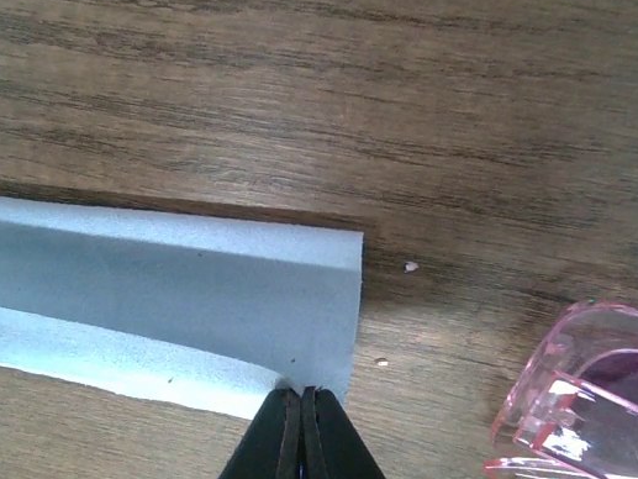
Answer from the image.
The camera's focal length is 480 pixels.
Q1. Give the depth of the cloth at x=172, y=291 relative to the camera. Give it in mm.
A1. About 116 millimeters.

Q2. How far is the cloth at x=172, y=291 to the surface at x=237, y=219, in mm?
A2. About 26 millimeters.

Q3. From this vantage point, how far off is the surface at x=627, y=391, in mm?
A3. About 102 millimeters.

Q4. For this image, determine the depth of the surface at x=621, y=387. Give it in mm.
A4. About 101 millimeters.

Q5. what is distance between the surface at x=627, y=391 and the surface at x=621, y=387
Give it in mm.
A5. About 2 millimeters.

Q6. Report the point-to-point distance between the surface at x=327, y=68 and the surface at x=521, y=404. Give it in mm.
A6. About 80 millimeters.

